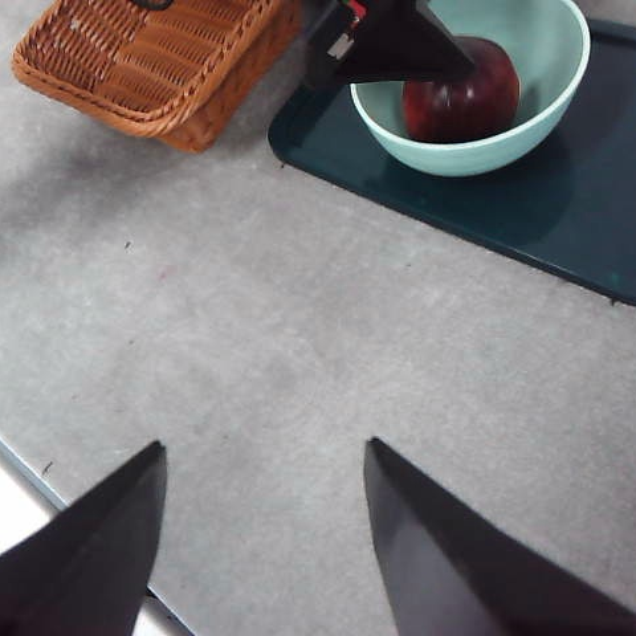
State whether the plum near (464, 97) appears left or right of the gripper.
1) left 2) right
2) right

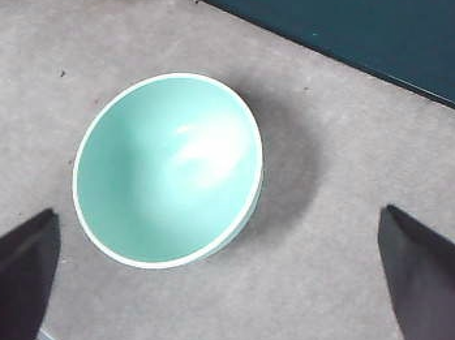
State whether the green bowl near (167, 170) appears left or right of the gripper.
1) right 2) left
2) left

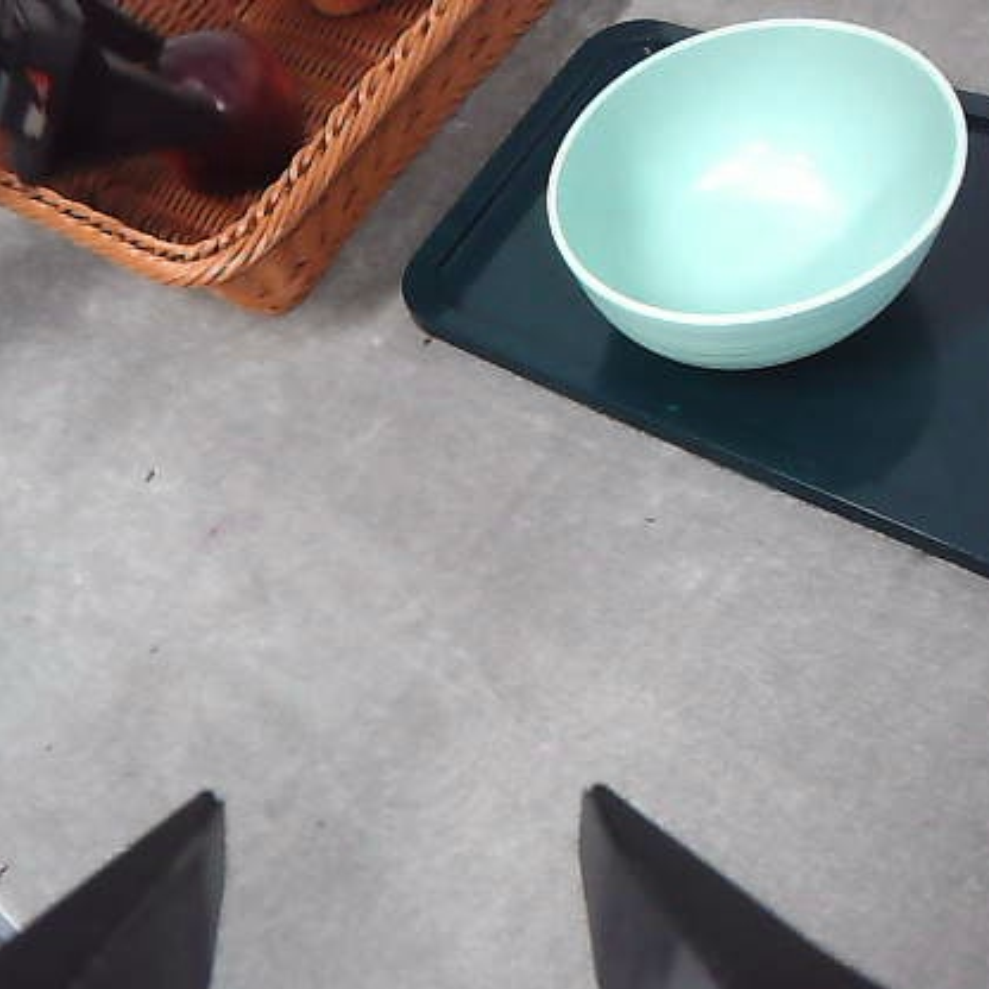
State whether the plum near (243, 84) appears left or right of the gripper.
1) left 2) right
1) left

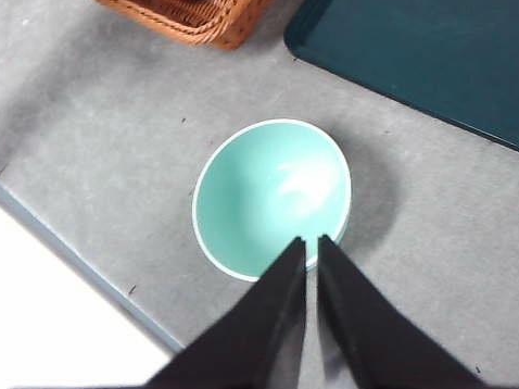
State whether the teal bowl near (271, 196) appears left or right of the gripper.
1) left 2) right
1) left

